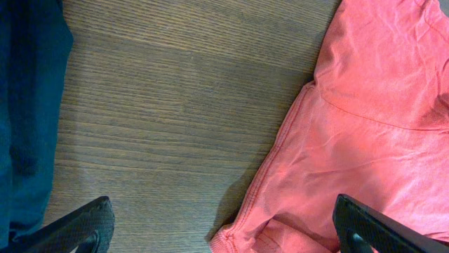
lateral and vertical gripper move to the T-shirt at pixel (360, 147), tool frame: Right: 0.148 meters, then down: 0.056 meters.
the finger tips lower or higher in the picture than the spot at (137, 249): Higher.
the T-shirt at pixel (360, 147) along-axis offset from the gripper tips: 0.141 meters.
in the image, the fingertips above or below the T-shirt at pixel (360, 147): Below.
